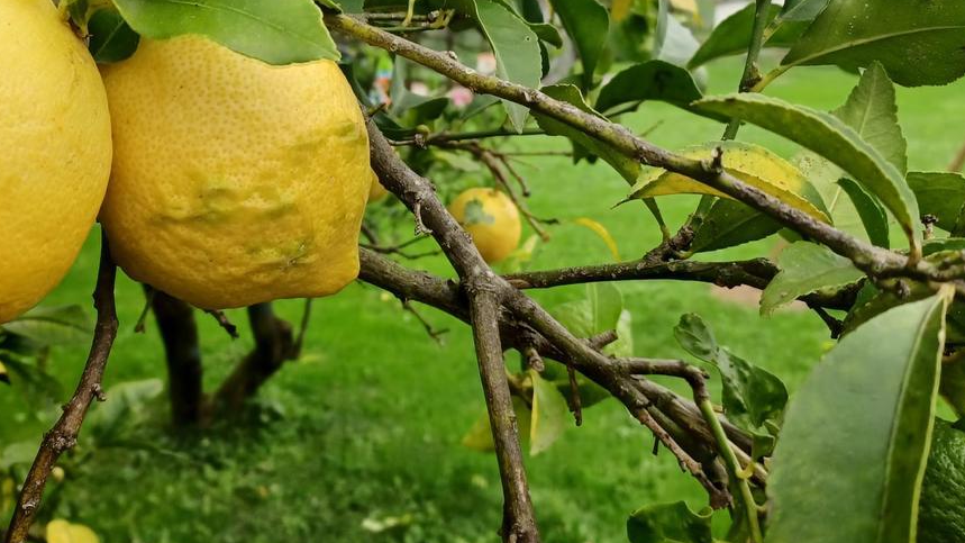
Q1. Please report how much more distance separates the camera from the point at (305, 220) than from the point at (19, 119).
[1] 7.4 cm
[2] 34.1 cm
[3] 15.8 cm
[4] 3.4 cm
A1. 1

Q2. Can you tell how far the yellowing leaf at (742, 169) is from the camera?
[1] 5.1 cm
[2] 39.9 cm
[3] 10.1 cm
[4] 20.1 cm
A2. 2

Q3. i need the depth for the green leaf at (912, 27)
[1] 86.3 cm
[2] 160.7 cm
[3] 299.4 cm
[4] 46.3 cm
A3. 4

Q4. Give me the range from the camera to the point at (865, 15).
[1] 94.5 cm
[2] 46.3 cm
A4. 2

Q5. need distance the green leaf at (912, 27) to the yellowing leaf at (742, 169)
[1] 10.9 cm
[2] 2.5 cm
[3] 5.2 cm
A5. 1

